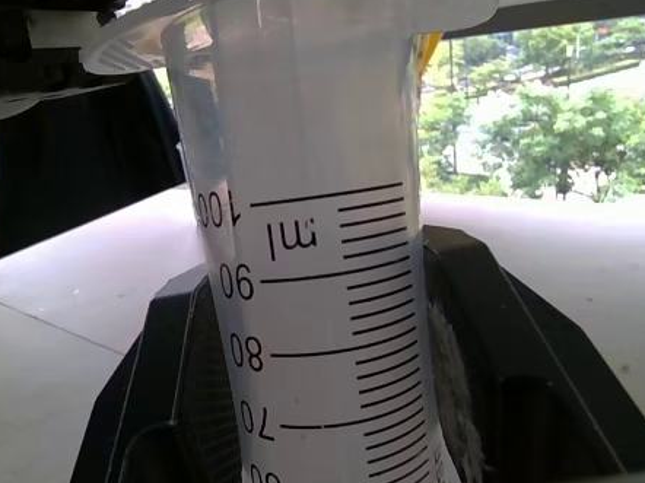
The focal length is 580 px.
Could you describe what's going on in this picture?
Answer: A clear plastic cylinder with black volume markings, like a large syringe, fills the middle of the view, with its numbers appearing upside down. Dark angular gripper parts sit on either side of it. Behind is a pale, flat surface, with green trees outside at the upper right.
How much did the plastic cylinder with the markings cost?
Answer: Can't tell from the photo.
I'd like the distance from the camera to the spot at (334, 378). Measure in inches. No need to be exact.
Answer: about 3 in
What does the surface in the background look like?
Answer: Pale and flat, with a thin dark line.
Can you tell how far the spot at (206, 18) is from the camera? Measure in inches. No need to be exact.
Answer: about 3 in
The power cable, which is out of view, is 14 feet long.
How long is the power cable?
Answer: 14 feet.
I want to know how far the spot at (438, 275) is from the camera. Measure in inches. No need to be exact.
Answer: about 3 in
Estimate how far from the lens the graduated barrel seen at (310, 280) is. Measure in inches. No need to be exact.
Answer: about 3 in
